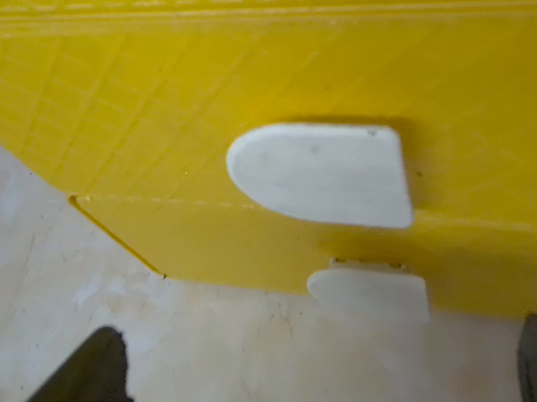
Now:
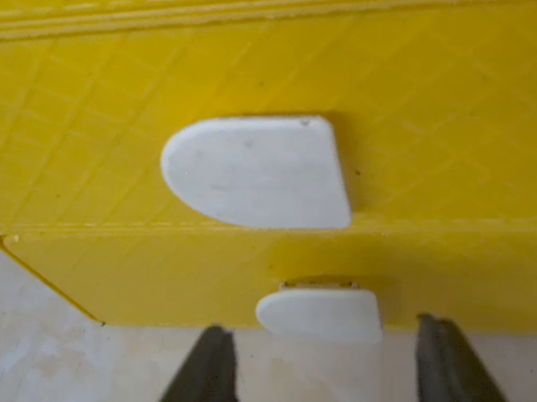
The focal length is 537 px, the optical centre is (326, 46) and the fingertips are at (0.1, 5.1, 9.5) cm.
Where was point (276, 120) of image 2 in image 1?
[343, 128]
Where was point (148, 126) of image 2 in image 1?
[213, 119]
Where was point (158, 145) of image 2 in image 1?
[224, 141]
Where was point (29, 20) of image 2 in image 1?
[101, 13]
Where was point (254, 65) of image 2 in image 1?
[321, 70]
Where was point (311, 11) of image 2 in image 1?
[374, 19]
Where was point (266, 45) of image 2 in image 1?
[334, 52]
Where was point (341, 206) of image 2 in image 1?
[403, 208]
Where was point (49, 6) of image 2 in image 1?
[119, 1]
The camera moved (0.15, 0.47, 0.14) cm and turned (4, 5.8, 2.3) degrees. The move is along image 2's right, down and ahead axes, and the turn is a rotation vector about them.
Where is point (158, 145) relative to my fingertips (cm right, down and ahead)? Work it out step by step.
Same point in image 1: (224, 141)
Lens distortion: small, but non-square pixels can throw off triangulation
Depth ~ 11.4 cm
Right of the camera = (x - centre x) * depth / focal length = (158 - 326) * 11.4 / 537 = -3.6 cm
Down from the camera = (y - centre y) * depth / focal length = (145 - 46) * 11.4 / 537 = 2.1 cm
Offset = (right, down, depth) - fingertips = (-3.6, 2.1, 11.4) - (0.1, 5.1, 9.5) = (-3.7, -3.0, 1.9) cm
Would the fingertips close on that exact spot? no
